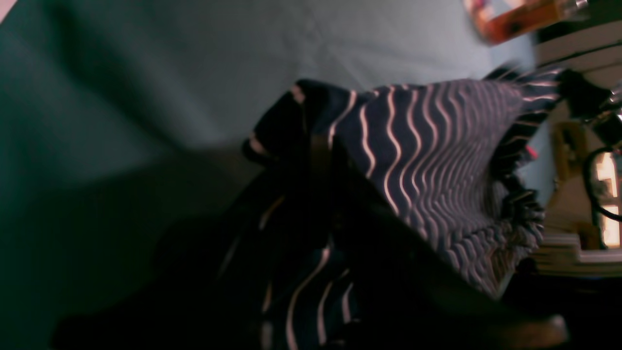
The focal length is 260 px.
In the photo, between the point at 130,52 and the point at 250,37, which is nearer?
the point at 130,52

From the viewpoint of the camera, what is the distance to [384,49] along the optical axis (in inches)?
11.99

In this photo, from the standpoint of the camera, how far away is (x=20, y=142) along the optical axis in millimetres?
110

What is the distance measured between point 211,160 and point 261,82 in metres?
0.070

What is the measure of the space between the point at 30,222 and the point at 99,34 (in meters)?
0.095

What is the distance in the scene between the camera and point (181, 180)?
0.151 m

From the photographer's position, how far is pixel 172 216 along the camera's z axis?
14.5 centimetres

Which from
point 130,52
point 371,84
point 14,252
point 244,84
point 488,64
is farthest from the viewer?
point 488,64

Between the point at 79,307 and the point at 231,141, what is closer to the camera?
the point at 79,307

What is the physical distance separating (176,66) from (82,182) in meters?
0.079

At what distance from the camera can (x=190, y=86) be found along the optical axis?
159 millimetres

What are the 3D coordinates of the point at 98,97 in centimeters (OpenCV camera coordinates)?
(-10.8, -3.9, 12.9)

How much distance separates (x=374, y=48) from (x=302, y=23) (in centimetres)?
10.4

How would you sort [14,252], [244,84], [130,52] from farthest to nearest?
1. [244,84]
2. [130,52]
3. [14,252]

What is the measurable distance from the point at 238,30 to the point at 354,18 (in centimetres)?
14.5

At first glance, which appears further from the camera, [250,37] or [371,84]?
[371,84]

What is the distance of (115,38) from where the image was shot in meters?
0.136

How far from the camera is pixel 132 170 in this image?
136 mm

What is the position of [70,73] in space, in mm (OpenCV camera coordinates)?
(-116, -49, 123)

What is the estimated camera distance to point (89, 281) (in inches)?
4.72

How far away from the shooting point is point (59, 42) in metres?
0.121

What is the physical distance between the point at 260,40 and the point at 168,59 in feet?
0.230

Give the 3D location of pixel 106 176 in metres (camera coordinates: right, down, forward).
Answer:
(-0.103, -0.001, 0.128)
